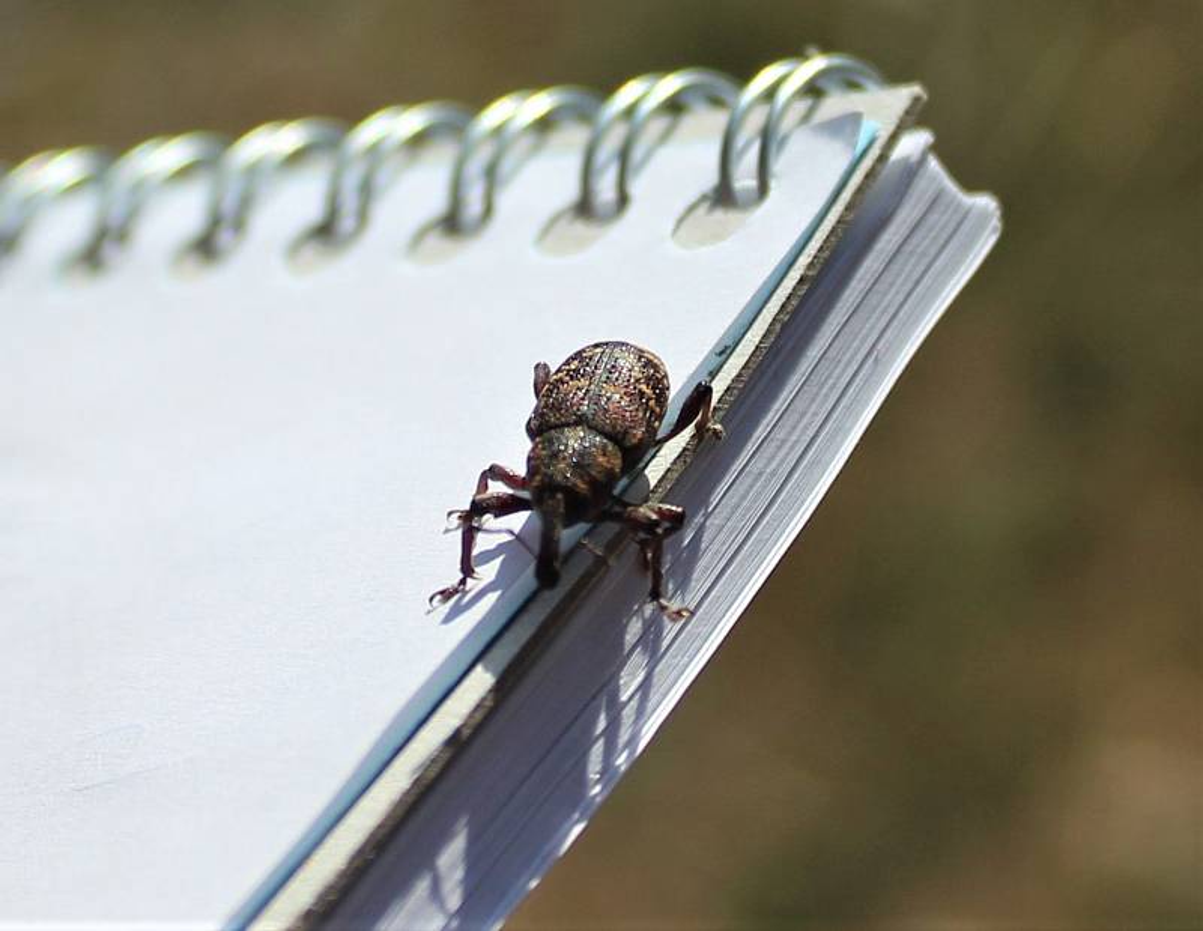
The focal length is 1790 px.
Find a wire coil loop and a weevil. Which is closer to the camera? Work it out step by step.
Wire coil loop: at (373, 161), depth ≈ 13.1 cm
Weevil: at (590, 459), depth ≈ 9.2 cm
Compare the depths: 9.2 < 13.1
Closer to the camera: weevil
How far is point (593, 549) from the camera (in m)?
0.085
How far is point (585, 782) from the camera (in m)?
0.083
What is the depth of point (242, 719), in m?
0.084
